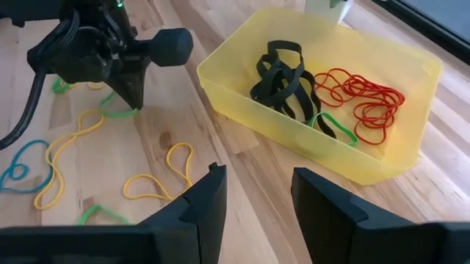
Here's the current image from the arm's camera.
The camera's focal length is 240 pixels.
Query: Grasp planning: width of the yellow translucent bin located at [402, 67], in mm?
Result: 257 mm
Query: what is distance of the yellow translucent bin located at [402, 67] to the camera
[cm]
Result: 34.2 cm
